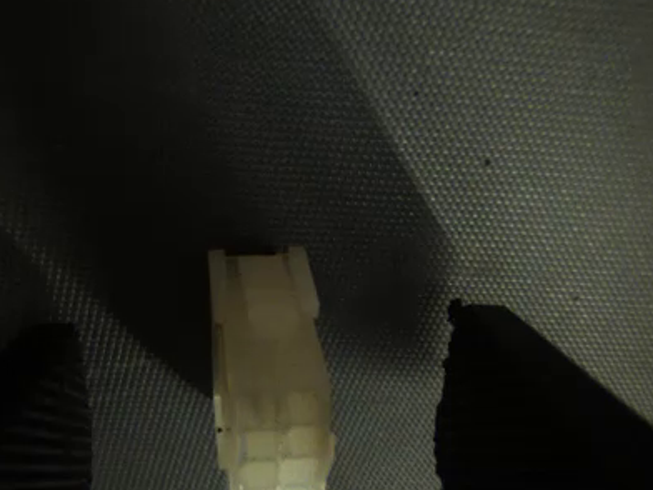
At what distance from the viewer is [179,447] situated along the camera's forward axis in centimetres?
15.4

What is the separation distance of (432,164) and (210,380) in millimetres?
46

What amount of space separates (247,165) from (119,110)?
0.060 feet

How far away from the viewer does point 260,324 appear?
120mm

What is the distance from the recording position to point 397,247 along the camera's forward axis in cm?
14.2

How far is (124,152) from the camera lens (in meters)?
0.13

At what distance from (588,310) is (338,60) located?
0.183 feet

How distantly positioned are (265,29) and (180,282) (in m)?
0.04

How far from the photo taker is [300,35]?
12.5 centimetres

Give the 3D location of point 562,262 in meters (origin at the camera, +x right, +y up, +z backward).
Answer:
(0.034, -0.002, -0.148)

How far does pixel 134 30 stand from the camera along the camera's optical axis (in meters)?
0.12

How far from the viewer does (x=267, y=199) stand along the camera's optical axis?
135 mm

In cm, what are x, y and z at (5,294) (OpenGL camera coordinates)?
(-4.3, -0.7, -13.5)

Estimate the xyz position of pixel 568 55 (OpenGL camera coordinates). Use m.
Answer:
(0.031, 0.024, -0.132)

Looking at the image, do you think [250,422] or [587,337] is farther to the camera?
[587,337]

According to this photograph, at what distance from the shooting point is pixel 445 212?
5.54 inches

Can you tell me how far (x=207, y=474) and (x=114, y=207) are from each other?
0.05m

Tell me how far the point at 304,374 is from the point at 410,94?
0.04 metres

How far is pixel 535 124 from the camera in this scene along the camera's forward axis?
0.14m
